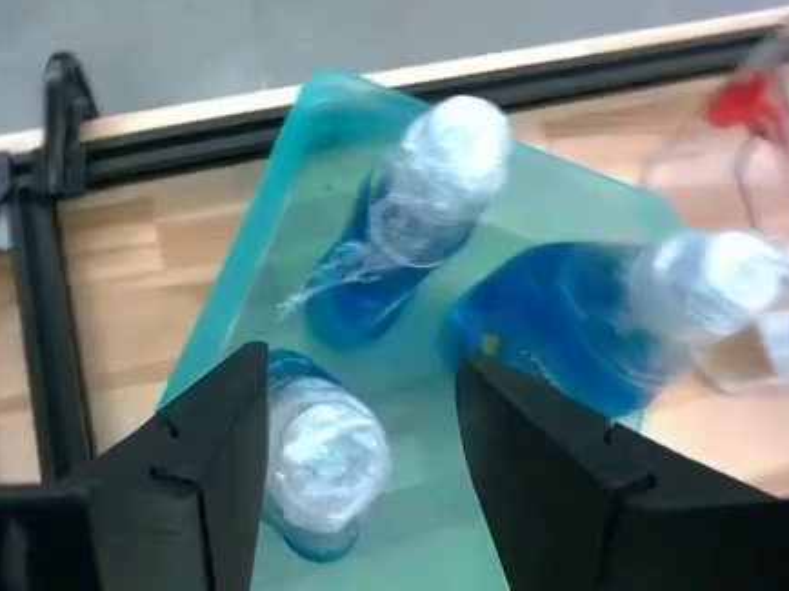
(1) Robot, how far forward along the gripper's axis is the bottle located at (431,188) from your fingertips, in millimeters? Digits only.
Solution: 65
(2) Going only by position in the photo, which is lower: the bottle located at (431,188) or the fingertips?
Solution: the fingertips
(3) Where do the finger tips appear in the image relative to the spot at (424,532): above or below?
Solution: above
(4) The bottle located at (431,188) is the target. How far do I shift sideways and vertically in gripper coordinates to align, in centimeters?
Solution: right by 2.1, then up by 2.0
